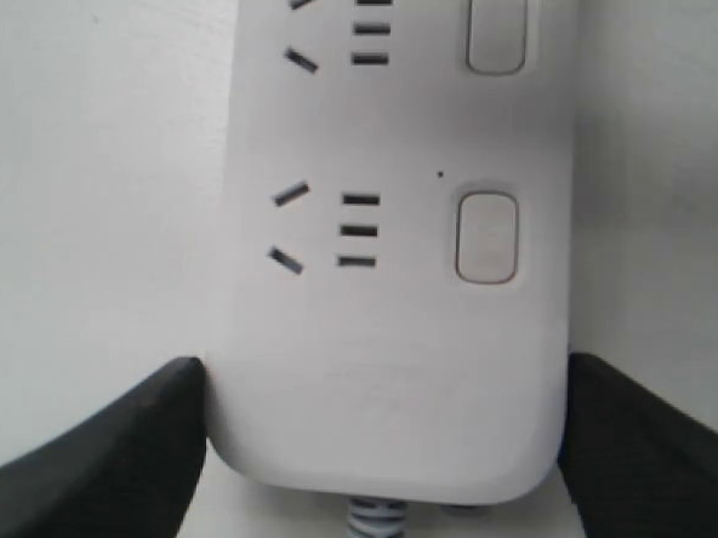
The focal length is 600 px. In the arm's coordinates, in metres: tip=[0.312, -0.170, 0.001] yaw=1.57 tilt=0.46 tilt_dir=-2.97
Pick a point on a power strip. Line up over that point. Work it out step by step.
Power strip: at (387, 358)
Spot straight below the gripper: (386, 423)
Gap right in the picture ≈ 0.001 m
Gap up in the picture ≈ 0.013 m
Picture right, in the arm's axes = (cos(yaw), sin(yaw)) = (cos(1.57), sin(1.57)) = (0.001, 1.000)
Picture up, in the arm's axes = (-sin(yaw), cos(yaw)) = (-1.000, 0.001)
Move = gap right × picture right + gap up × picture up = 0.001 × (0.001, 1.000) + 0.013 × (-1.000, 0.001) = (-0.013, 0.001) m
Target = tip + move = (0.312, -0.170) + (-0.013, 0.001) = (0.299, -0.169) m
Distance to move = √((-0.013)² + 0.001²) = 0.013 m
Already lined up (within 0.02 m)? 0.013 < 0.02, so yes
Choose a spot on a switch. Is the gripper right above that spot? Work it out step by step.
Switch: at (497, 21)
Spot straight below the gripper: (386, 423)
Gap right in the picture ≈ 0.023 m
Gap up in the picture ≈ 0.080 m
Picture right, in the arm's axes = (cos(yaw), sin(yaw)) = (cos(1.57), sin(1.57)) = (0.001, 1.000)
Picture up, in the arm's axes = (-sin(yaw), cos(yaw)) = (-1.000, 0.001)
Move = gap right × picture right + gap up × picture up = 0.023 × (0.001, 1.000) + 0.080 × (-1.000, 0.001) = (-0.080, 0.023) m
Target = tip + move = (0.312, -0.170) + (-0.080, 0.023) = (0.232, -0.147) m
Distance to move = √((-0.080)² + 0.023²) = 0.083 m
Lined up (within 0.02 m)? 0.083 ≥ 0.02, so no
